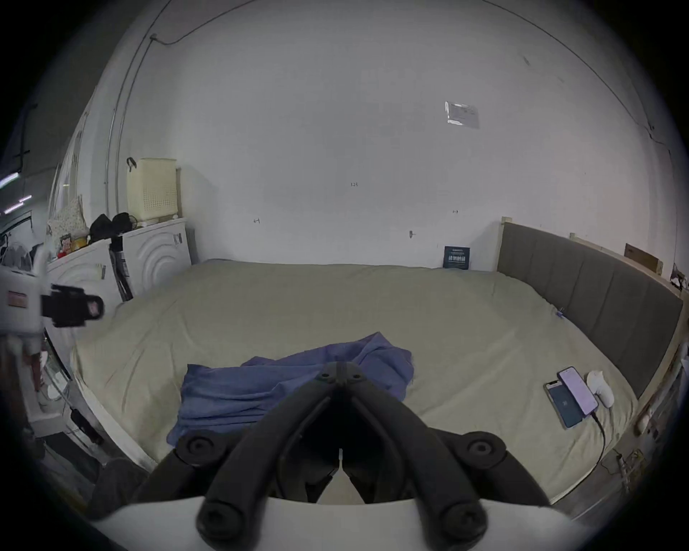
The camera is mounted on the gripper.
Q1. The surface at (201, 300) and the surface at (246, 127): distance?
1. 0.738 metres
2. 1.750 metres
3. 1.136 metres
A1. 3.

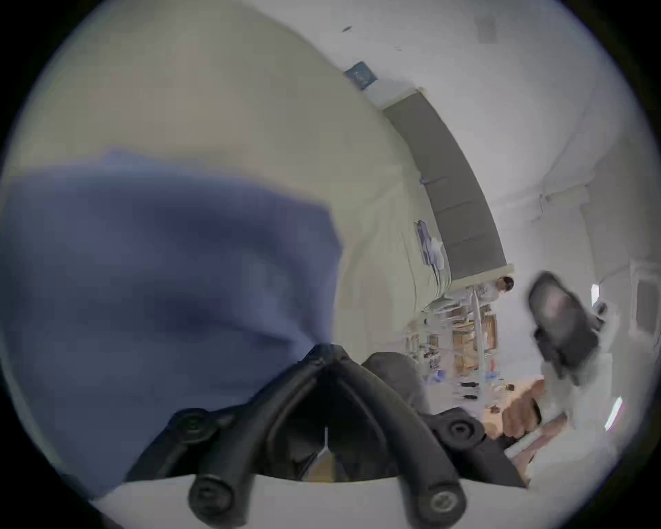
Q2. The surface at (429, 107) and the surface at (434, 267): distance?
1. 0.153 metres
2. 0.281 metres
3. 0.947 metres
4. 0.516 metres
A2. 3.

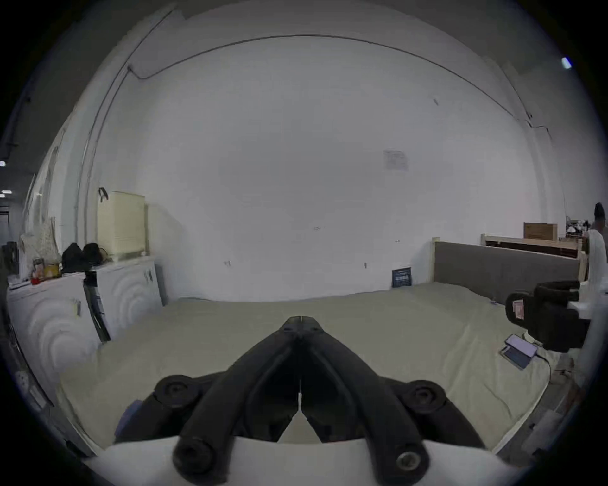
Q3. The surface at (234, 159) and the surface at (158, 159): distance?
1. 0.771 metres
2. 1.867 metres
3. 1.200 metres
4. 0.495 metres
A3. 1.

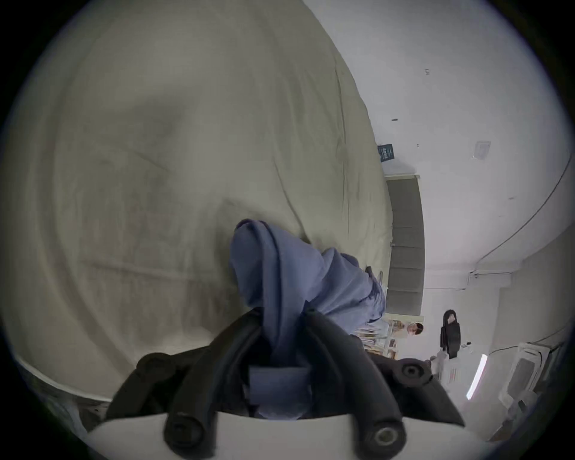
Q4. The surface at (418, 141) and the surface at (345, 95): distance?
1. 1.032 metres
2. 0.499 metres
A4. 1.

